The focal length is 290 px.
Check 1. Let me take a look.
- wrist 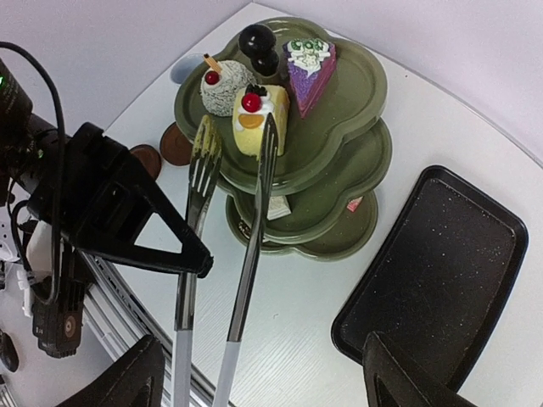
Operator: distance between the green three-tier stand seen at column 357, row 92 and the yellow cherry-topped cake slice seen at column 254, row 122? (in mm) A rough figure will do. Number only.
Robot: 105
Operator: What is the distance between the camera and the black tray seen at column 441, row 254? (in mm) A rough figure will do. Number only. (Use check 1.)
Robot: 409
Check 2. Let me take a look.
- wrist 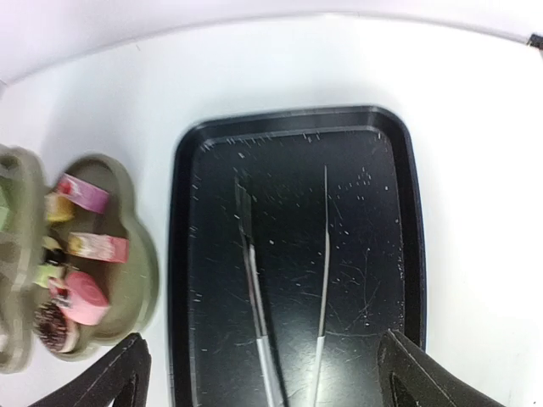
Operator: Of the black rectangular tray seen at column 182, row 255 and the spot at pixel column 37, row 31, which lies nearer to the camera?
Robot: black rectangular tray seen at column 182, row 255
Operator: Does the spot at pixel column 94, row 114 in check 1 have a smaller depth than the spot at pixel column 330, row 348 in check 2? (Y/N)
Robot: N.
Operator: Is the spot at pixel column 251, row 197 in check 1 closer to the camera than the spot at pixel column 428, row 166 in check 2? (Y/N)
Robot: N.
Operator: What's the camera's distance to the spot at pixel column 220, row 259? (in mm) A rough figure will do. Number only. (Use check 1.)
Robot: 479
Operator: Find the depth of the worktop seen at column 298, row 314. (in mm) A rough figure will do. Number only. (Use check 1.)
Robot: 428
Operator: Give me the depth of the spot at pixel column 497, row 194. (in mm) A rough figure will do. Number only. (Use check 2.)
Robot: 241
